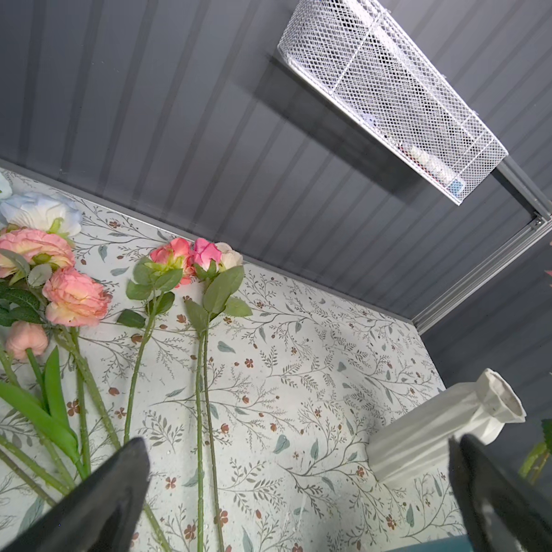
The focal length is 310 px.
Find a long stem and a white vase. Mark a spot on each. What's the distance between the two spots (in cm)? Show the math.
Long stem: at (151, 317), depth ≈ 43.1 cm
White vase: at (476, 407), depth ≈ 41.7 cm
Gap across the image ≈ 45.9 cm
Depth gap = 43.1 - 41.7 = 1.4 cm
Distance = √(gap across the image² + depth gap²) = √(45.9² + 1.4²) = 45.9 cm
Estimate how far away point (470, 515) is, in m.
0.085
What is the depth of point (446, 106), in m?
0.530
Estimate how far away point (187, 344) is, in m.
0.465
